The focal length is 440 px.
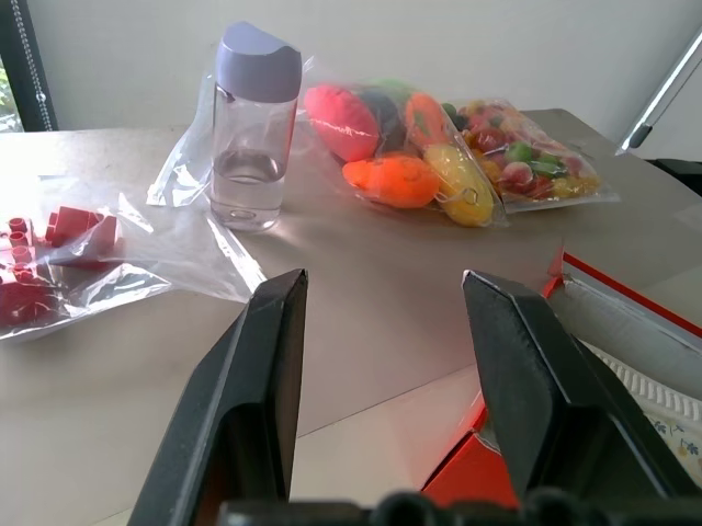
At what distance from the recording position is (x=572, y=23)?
0.805 metres

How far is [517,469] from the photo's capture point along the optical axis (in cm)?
7.1

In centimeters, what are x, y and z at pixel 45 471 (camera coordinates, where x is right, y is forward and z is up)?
(-14.6, 20.3, -9.9)

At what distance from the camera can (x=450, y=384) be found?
27.5 cm

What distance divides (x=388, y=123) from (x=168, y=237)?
0.227 metres

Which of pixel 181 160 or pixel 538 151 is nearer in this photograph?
pixel 181 160

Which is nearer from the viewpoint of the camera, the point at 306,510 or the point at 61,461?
the point at 306,510

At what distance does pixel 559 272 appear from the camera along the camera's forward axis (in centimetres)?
27.7

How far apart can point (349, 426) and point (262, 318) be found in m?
0.193

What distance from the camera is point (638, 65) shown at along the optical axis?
3.180 feet

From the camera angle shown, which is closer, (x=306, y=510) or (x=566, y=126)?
(x=306, y=510)

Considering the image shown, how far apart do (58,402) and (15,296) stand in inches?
2.37

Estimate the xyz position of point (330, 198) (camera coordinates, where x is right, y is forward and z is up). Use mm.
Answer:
(-19, 383, 59)

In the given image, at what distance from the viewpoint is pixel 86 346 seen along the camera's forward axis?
25.0 cm

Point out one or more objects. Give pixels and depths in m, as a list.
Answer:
- lilac cap (258,68): 0.256 m

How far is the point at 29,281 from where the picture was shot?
0.218 meters

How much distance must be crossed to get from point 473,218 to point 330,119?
15.4 centimetres

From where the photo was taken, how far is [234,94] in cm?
26.5
